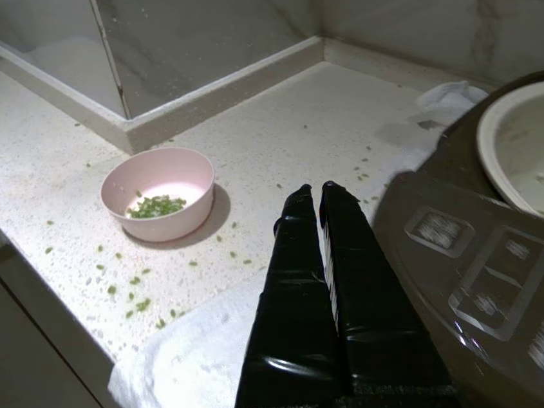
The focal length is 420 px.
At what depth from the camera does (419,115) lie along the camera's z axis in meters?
0.599

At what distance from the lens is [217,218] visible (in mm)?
455

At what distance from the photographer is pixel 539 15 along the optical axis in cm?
51.5

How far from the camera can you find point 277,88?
68.4cm

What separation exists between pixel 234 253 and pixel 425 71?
447 mm

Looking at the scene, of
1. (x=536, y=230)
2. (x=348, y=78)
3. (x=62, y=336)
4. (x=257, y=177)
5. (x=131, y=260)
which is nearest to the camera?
(x=536, y=230)

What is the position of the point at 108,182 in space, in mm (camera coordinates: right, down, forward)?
(-175, -22, 447)

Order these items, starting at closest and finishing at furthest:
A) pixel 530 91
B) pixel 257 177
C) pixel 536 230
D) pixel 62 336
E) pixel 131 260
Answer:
pixel 536 230 → pixel 530 91 → pixel 131 260 → pixel 257 177 → pixel 62 336

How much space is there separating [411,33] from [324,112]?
192 mm

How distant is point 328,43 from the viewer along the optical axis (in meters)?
0.746

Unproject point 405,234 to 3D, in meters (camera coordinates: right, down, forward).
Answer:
(0.055, 0.013, 0.166)

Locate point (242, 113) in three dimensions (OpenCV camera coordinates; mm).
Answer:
(-45, -135, 627)

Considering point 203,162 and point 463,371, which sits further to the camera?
point 203,162

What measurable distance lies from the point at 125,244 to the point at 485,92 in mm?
519

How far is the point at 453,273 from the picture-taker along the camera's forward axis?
5.85 inches

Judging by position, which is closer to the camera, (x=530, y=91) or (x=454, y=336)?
(x=454, y=336)

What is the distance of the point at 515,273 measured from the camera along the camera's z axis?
0.143 meters

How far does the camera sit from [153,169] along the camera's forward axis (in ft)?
1.580

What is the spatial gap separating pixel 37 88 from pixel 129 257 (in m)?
0.423

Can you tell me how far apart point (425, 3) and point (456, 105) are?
18.0 cm

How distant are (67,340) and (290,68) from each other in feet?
1.857

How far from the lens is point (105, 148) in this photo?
0.569 m
